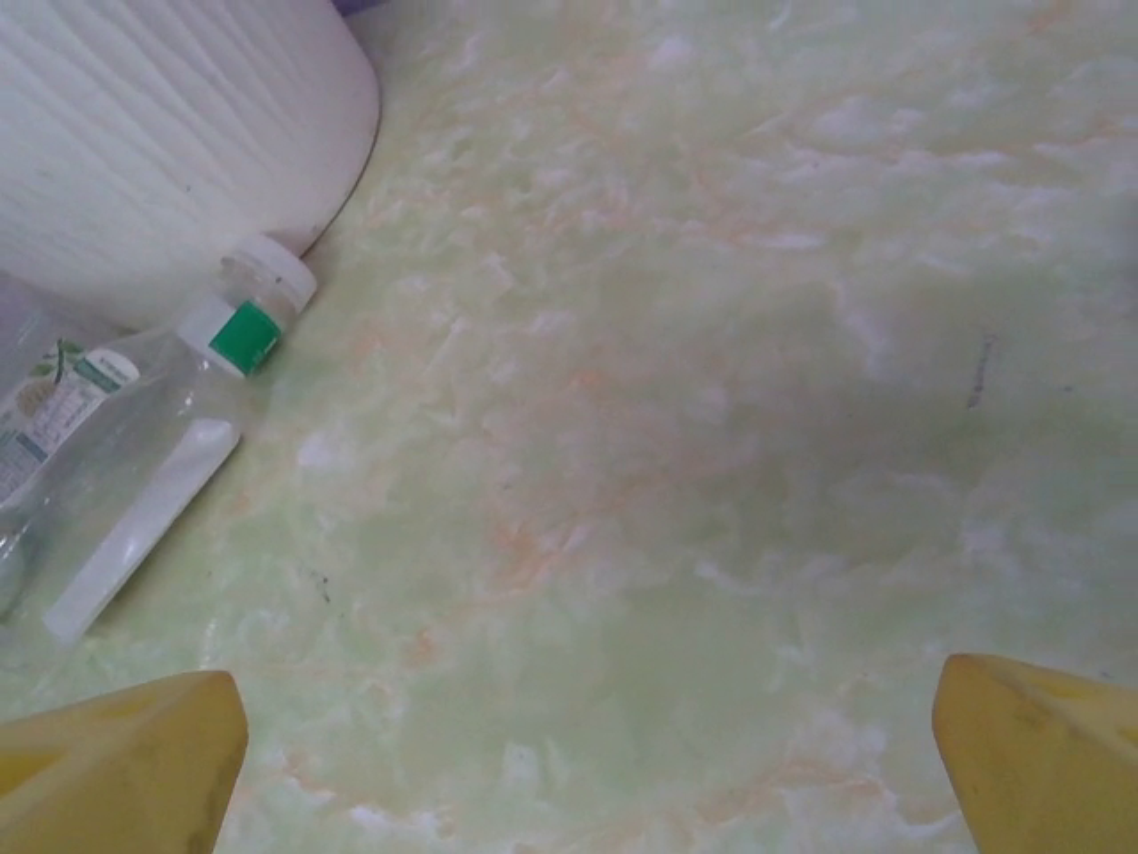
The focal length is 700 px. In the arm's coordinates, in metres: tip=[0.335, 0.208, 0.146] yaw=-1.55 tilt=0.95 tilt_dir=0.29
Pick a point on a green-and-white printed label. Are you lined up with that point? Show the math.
Green-and-white printed label: at (100, 372)
Going straight down, the gripper lands at: (749, 736)
Gap right in the picture ≈ -0.243 m
Gap up in the picture ≈ 0.147 m
Picture right, in the arm's axes = (cos(yaw), sin(yaw)) = (cos(-1.55), sin(-1.55)) = (0.021, -1.000)
Picture up, in the arm's axes = (-sin(yaw), cos(yaw)) = (1.000, 0.021)
Move = gap right × picture right + gap up × picture up = -0.243 × (0.021, -1.000) + 0.147 × (1.000, 0.021) = (0.142, 0.246) m
Target = tip + move = (0.335, 0.208) + (0.142, 0.246) = (0.477, 0.454) m
Length of the move = √(0.142² + 0.246²) = 0.284 m
Lined up (within 0.02 m)? 0.284 ≥ 0.02, so no
